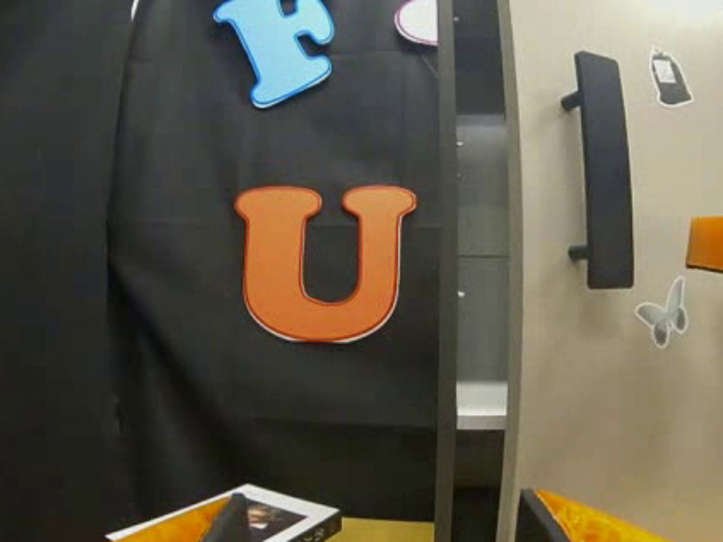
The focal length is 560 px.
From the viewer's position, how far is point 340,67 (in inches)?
38.49

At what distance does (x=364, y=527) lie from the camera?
2.655ft

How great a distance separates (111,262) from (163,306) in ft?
0.443

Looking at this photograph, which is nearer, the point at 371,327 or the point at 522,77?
the point at 522,77

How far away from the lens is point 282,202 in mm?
924

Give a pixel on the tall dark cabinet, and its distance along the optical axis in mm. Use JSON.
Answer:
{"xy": [462, 221], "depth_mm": 443}

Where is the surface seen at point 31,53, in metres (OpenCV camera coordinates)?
(-0.591, -0.427, 0.767)

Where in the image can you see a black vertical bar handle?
[604, 168]

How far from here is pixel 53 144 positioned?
81.5cm

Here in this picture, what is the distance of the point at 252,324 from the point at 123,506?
0.471m

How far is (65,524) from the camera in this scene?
0.767 meters

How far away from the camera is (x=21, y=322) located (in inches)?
29.97

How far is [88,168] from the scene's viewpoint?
87.0cm

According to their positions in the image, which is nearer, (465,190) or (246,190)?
(465,190)

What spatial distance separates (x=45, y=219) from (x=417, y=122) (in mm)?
674

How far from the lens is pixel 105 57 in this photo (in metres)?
0.891

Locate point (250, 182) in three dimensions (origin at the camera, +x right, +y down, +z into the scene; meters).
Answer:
(-0.199, -0.178, 0.945)

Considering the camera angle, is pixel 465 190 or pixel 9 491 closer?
pixel 465 190

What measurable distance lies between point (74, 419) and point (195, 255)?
393mm
